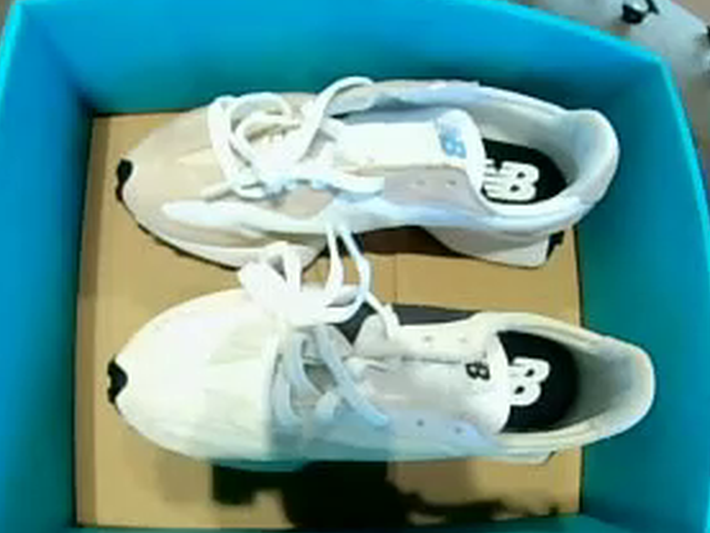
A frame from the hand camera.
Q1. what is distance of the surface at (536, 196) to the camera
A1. 34.0 cm.

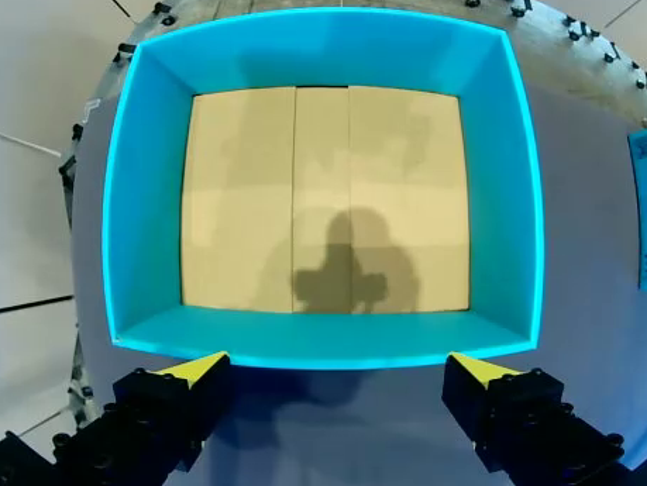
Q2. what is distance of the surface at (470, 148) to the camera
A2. 31.8 cm.

